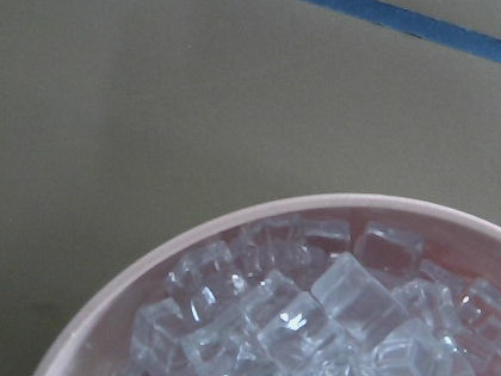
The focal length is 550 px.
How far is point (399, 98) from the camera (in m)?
0.25
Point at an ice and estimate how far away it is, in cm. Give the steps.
Location: (388, 248)
Edge pixels: (357, 239), (418, 258)
Span in pixels = √((418 - 357)² + (258 - 239)²) = 64 px
Actual span ≈ 2.4 cm
Distance from the camera = focal length × actual span / span in pixels = 550 × 2.4 / 64 = 20.6 cm
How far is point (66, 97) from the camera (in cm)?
24.7
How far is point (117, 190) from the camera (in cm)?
25.0
